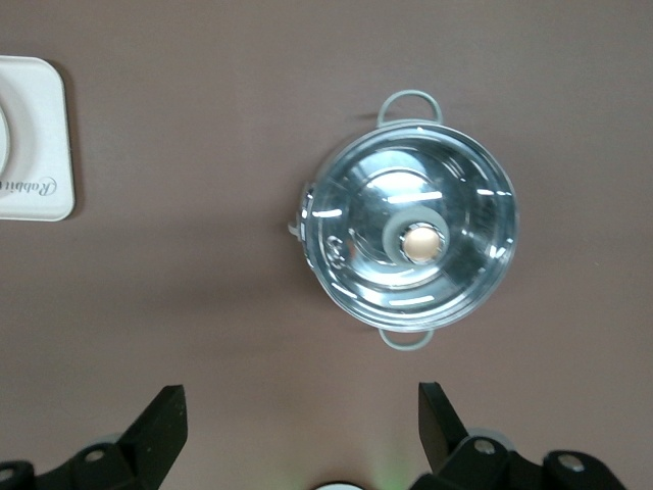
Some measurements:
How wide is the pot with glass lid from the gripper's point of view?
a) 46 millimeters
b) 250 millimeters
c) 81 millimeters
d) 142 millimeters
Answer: b)
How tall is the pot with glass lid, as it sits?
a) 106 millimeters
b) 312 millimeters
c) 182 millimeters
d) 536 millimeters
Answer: c)
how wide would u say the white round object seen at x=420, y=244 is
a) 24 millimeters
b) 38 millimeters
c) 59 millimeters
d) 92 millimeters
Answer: b)
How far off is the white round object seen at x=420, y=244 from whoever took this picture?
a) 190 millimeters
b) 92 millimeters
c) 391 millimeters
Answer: c)
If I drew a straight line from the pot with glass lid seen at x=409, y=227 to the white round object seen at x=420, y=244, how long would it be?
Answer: 20 millimeters.
